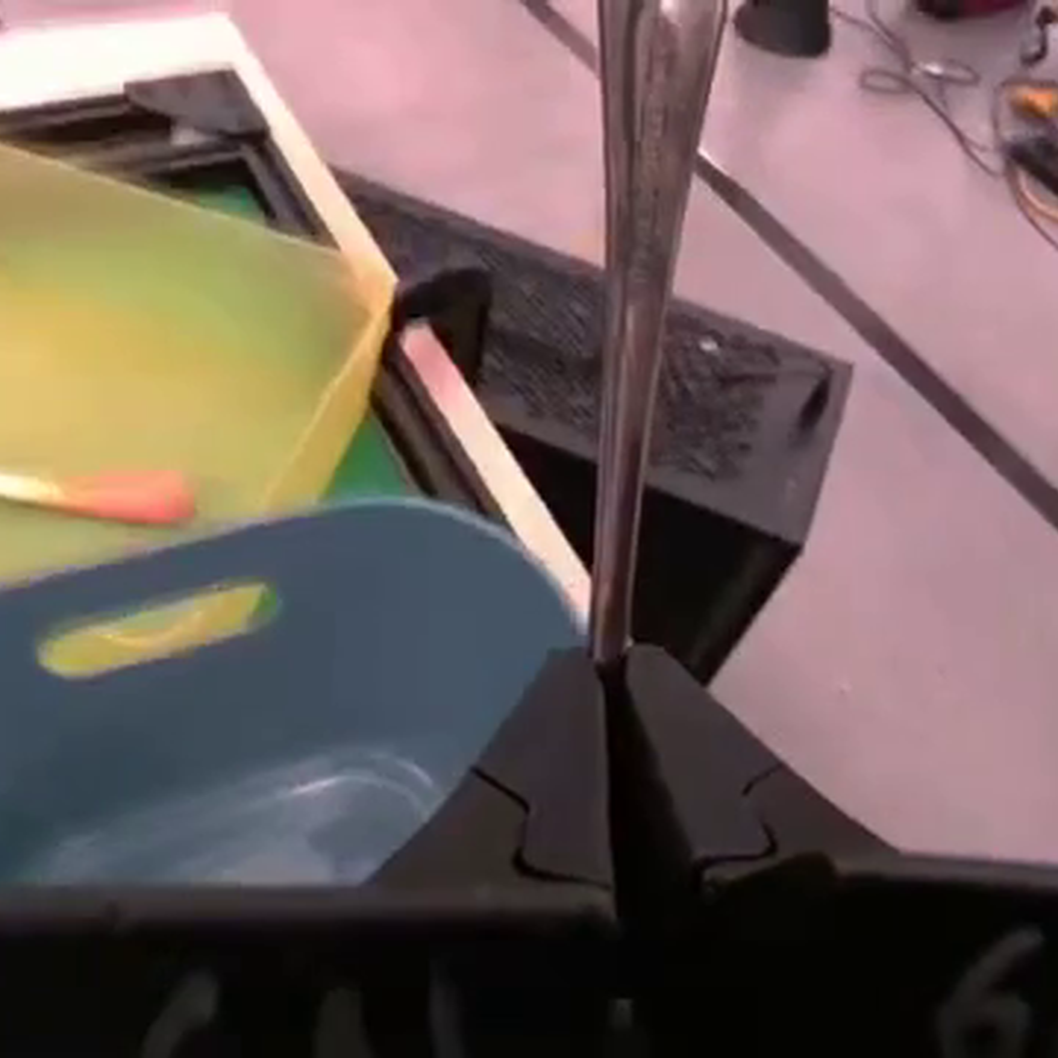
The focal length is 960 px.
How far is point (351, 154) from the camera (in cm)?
190.3
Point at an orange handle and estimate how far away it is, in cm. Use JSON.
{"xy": [145, 498], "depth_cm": 37.4}
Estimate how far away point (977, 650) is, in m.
1.402
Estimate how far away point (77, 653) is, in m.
0.248
